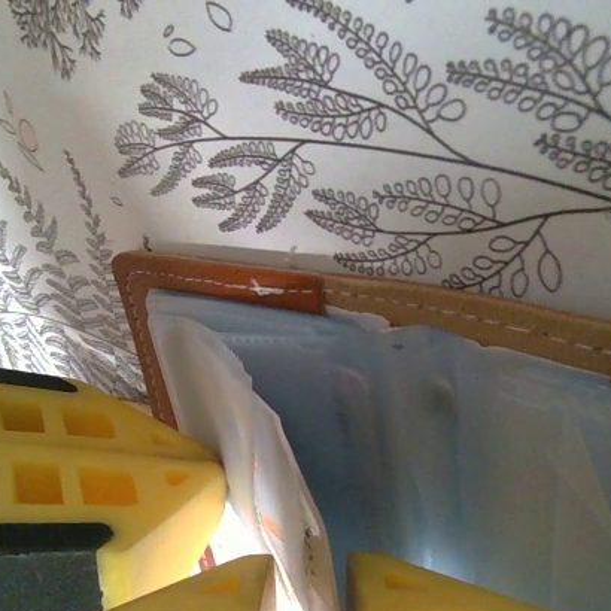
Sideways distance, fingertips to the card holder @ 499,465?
right 2.6 centimetres
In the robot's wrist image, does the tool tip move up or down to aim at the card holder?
up
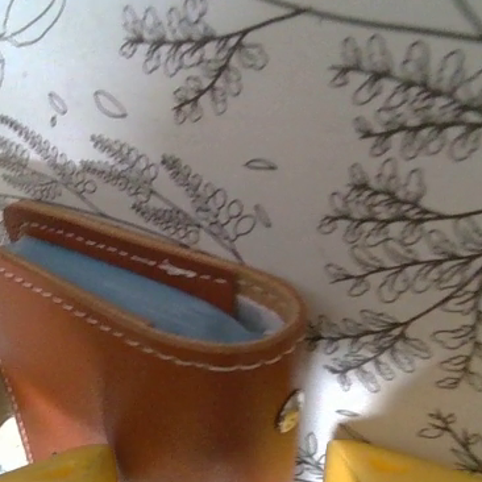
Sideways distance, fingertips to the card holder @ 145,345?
left 1.1 centimetres
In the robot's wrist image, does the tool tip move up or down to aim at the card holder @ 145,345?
up
